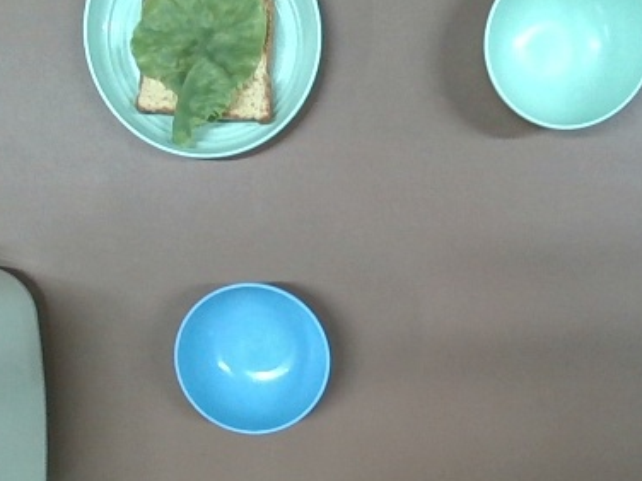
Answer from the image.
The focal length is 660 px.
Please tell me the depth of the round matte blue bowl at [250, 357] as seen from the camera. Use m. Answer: 0.618 m.
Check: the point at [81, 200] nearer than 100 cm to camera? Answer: Yes.
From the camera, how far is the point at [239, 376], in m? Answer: 0.616 m.
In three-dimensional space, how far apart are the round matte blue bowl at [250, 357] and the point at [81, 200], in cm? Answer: 21.1 cm.
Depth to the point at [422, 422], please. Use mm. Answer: 621 mm.
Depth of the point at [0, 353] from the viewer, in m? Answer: 0.533 m.
